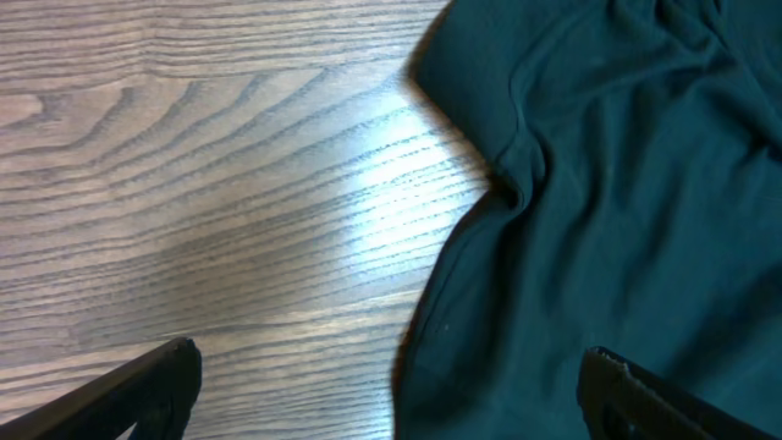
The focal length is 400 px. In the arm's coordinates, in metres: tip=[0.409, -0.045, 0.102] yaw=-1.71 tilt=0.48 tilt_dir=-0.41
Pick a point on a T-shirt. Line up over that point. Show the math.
T-shirt: pixel (609, 97)
Spot straight below the gripper: (360, 287)
Gap right in the image ~ 0.137 m
Gap up in the image ~ 0.105 m
Image right, in the arm's axes = (cos(yaw), sin(yaw)) = (cos(-1.71), sin(-1.71)) = (-0.139, -0.990)
Image up, in the arm's axes = (-sin(yaw), cos(yaw)) = (0.990, -0.139)
Move = gap right * image right + gap up * image up = 0.137 * (-0.139, -0.990) + 0.105 * (0.990, -0.139) = (0.085, -0.150) m
New position = tip + move = (0.409, -0.045) + (0.085, -0.150) = (0.494, -0.195) m
Distance to move = sqrt(0.085**2 + (-0.150)**2) = 0.172 m
Lined up already (within 0.02 m)? 0.172 >= 0.02, so no
